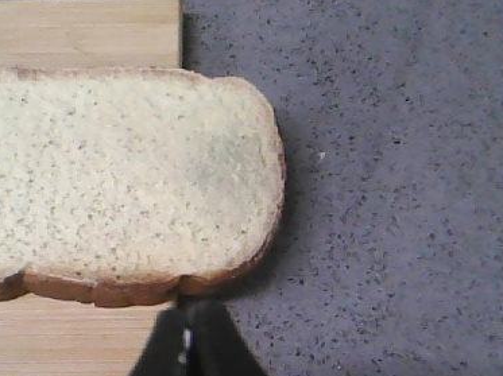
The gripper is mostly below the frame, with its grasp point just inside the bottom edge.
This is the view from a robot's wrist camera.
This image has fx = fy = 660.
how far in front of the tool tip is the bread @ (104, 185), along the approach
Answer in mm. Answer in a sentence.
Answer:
Along the gripper's pointing direction, the bread @ (104, 185) lies ahead of the fingertips by 151 mm.
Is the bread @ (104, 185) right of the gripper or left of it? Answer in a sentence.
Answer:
From the hand's current position, the bread @ (104, 185) is to the left.
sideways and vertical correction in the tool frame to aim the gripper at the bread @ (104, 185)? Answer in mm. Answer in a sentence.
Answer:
To line the gripper up with the bread @ (104, 185) in its own frame, it should move 37 mm left and 26 mm down.
